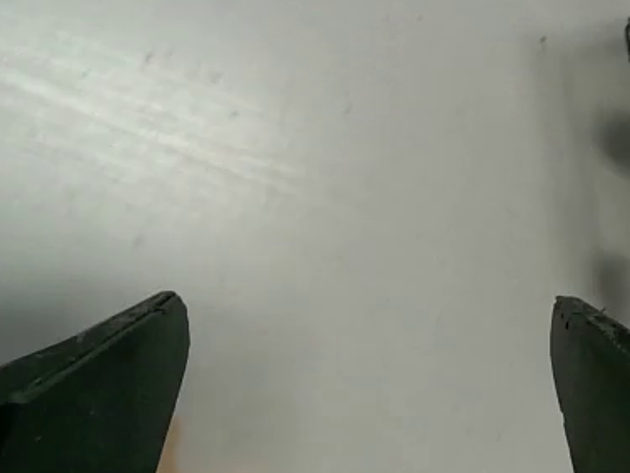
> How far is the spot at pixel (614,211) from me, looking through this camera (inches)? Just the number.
16.3
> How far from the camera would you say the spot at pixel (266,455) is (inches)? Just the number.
12.8
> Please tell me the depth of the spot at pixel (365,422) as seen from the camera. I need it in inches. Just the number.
13.7
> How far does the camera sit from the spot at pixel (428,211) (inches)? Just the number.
14.0
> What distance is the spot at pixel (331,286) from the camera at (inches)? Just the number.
13.1
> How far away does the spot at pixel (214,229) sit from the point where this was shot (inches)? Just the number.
12.1
